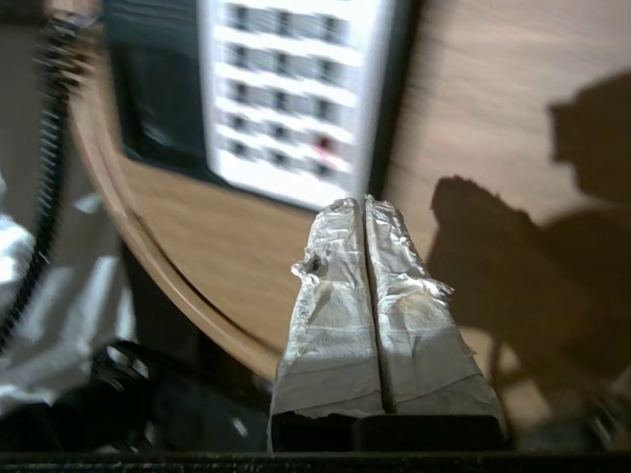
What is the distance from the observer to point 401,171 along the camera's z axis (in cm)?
18.9

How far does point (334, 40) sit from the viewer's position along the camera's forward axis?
146 millimetres

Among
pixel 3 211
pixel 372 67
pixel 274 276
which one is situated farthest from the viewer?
pixel 3 211

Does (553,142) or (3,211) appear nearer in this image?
(553,142)

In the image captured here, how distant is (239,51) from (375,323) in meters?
0.13

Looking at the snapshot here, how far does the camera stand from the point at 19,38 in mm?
480

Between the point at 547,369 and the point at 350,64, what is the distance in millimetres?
153

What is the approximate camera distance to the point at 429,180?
18.5 cm

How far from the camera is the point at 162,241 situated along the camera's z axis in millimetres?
286

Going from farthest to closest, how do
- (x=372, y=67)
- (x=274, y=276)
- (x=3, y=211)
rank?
(x=3, y=211) → (x=274, y=276) → (x=372, y=67)

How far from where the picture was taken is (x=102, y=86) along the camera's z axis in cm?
26.2

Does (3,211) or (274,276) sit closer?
(274,276)

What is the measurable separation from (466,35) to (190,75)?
0.380ft

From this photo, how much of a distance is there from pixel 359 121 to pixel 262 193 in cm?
6.2

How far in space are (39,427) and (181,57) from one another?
44.0 cm

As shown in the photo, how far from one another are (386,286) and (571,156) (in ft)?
0.36

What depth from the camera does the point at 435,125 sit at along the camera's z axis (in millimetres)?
176

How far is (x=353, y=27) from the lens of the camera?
141 millimetres

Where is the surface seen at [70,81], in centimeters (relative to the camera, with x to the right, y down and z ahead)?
(-15.3, -9.7, 26.5)

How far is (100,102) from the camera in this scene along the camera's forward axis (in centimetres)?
26.9

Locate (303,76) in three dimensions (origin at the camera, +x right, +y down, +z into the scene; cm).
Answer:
(-0.5, -6.0, 15.9)

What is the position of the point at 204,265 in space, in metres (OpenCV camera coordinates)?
(-0.071, 0.019, 0.275)

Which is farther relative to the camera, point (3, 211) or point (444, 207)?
point (3, 211)
